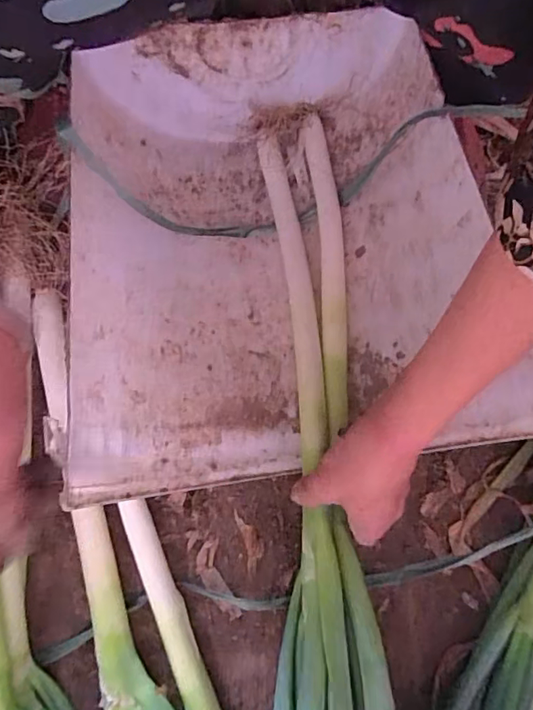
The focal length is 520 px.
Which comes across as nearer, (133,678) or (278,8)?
(133,678)

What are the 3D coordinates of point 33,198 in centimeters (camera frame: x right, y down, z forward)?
(-20.4, -14.2, 46.3)

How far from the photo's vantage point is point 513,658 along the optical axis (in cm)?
40.9

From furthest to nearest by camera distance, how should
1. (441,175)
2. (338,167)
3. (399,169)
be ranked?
(338,167), (399,169), (441,175)

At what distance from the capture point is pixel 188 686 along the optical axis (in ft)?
1.43

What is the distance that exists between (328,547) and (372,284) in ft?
0.73

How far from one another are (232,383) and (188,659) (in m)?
0.22

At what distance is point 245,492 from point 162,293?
0.625 ft

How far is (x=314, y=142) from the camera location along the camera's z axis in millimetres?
482

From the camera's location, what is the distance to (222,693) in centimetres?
45.5

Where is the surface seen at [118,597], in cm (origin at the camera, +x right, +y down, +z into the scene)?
(-11.9, 19.6, 44.8)

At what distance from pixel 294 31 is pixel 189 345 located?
0.873 ft

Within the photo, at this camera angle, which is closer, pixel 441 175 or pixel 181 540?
pixel 441 175

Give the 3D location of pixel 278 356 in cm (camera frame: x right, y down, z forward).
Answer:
(1.3, -0.2, 48.3)

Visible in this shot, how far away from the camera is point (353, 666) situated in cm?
39.4

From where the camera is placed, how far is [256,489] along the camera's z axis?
47.6 centimetres

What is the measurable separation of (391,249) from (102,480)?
29.5 centimetres

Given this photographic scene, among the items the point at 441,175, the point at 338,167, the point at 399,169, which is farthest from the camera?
the point at 338,167

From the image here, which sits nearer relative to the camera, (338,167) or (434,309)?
(434,309)

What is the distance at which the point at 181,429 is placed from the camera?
0.43m

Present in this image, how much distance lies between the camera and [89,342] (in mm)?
365

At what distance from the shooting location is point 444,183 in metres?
0.39

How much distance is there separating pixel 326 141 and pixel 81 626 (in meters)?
0.48
